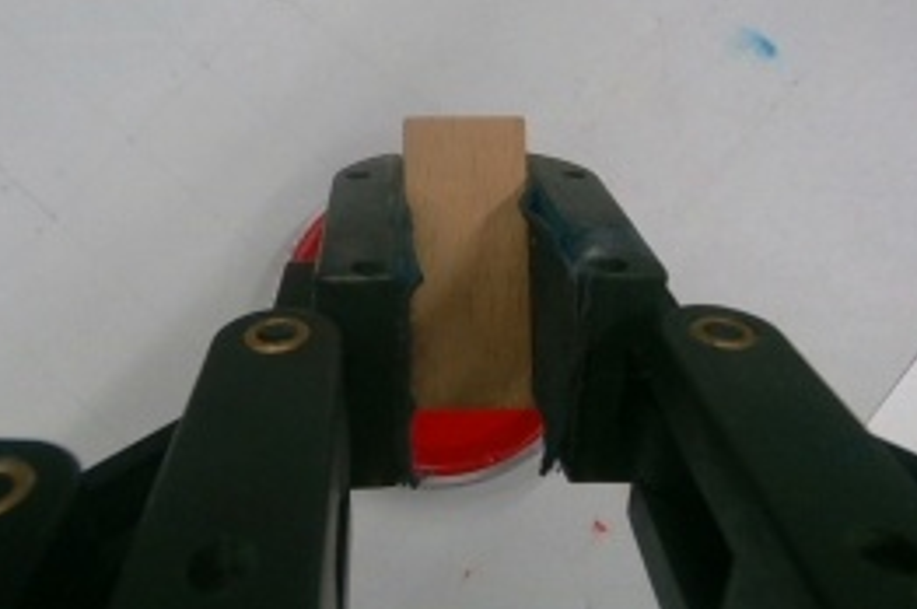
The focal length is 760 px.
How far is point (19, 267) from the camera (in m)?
0.20
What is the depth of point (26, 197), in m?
0.21
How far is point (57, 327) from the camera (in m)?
0.20
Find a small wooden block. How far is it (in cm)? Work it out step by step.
Location: (463, 152)
Edges: (463, 122), (473, 409)
Apparent size = √((473 - 463)² + (409 - 122)²) = 287 px
True size ≈ 3.9 cm
Distance = focal length × true size / apparent size = 760 × 3.9 / 287 = 10.3 cm
